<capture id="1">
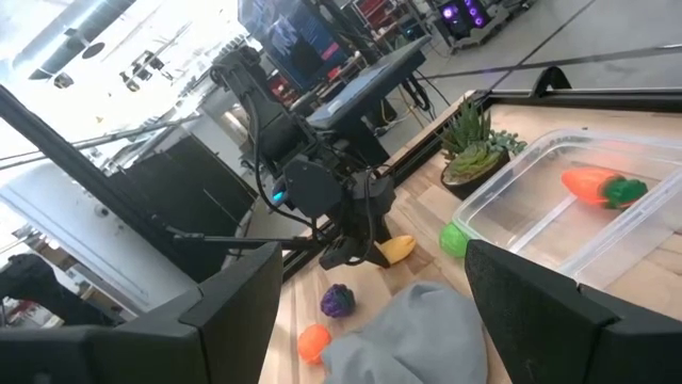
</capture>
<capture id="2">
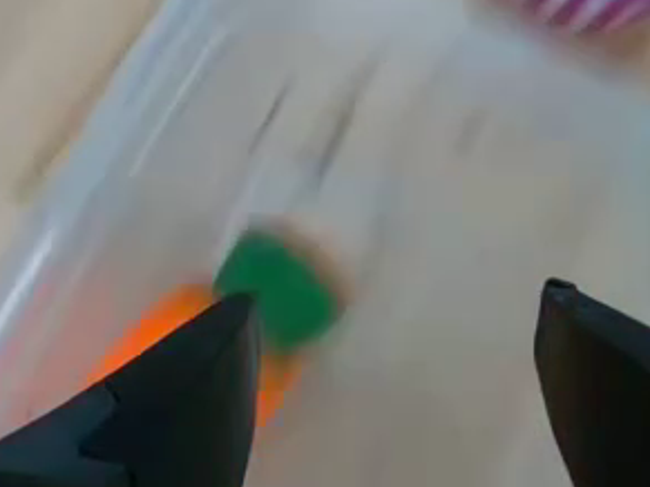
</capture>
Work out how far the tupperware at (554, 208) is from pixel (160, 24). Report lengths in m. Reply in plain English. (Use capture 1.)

About 4.58 m.

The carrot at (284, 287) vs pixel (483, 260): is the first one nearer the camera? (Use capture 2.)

yes

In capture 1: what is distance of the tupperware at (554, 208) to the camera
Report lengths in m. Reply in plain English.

I'd say 0.41 m.

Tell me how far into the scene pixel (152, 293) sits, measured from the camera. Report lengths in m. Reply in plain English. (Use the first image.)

That's 3.83 m.

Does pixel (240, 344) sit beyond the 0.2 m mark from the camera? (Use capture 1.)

no

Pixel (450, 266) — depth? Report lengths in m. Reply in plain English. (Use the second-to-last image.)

That's 0.46 m.

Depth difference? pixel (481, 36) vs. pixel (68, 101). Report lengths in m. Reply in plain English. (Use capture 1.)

Close to 0.75 m.

